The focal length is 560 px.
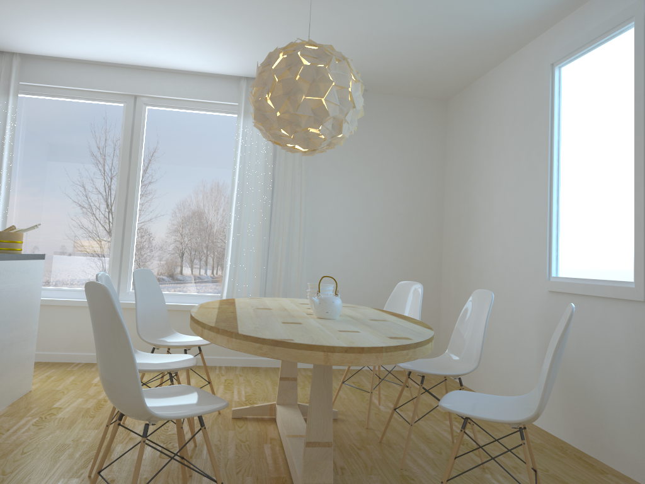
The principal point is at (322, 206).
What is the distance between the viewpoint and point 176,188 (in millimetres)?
5277

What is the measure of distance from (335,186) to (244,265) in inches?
46.0

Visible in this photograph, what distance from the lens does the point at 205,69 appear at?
16.9ft

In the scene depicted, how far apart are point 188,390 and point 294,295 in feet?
9.80

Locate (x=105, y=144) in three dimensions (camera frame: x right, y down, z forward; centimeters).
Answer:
(-203, -58, 521)

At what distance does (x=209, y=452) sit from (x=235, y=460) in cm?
86

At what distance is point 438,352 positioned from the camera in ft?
17.9

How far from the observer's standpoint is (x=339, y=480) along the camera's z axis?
2596 mm

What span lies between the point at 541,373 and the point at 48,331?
4217mm

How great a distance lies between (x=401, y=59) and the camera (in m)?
4.62

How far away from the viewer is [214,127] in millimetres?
5386

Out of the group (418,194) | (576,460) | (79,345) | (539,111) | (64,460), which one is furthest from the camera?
(418,194)

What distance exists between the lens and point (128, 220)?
203 inches

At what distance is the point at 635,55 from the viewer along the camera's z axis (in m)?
2.95

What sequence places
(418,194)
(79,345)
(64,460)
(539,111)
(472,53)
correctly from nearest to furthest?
(64,460) → (539,111) → (472,53) → (79,345) → (418,194)

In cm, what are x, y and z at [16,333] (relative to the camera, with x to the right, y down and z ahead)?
(-195, 80, 355)

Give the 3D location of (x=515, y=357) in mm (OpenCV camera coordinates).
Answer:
(1396, 1086, 4031)

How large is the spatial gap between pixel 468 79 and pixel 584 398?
2.88m

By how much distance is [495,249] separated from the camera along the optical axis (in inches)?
175

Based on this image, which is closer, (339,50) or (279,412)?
(279,412)

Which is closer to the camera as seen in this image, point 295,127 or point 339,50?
point 295,127

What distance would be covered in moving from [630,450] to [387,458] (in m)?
1.24

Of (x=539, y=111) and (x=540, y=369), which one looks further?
(x=539, y=111)
